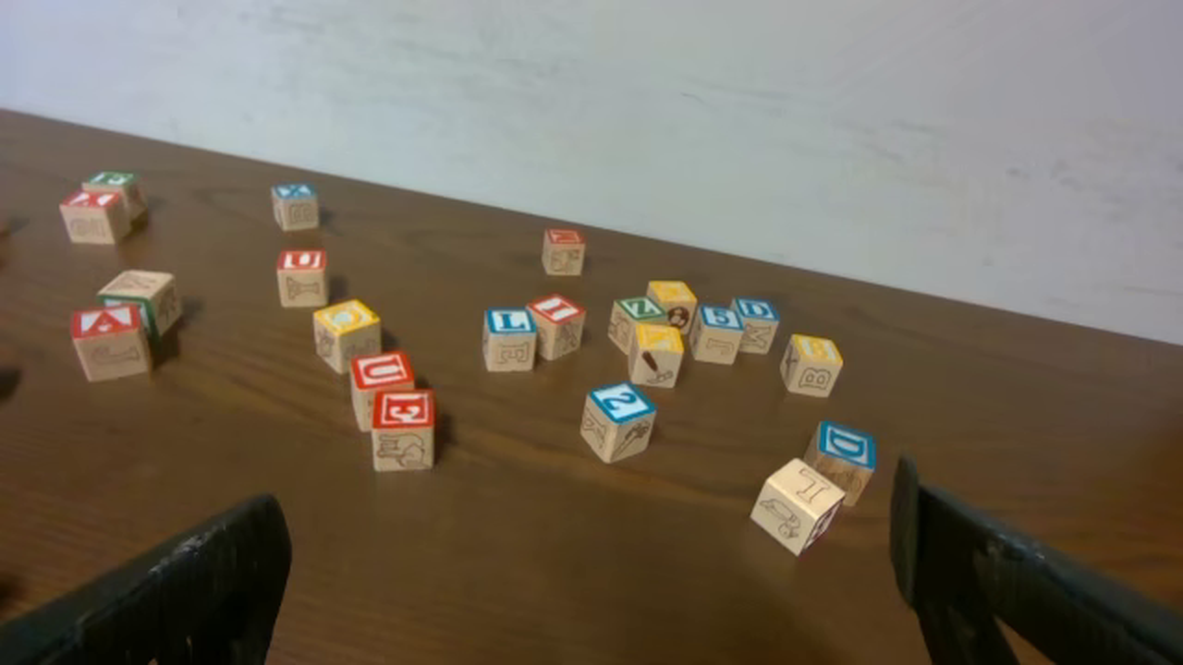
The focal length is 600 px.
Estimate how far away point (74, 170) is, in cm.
55.2
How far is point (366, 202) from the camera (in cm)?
58.9
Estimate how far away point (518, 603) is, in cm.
26.1
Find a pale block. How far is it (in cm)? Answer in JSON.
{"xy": [810, 362], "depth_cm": 41.3}
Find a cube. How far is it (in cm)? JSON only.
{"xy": [346, 326], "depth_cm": 36.0}
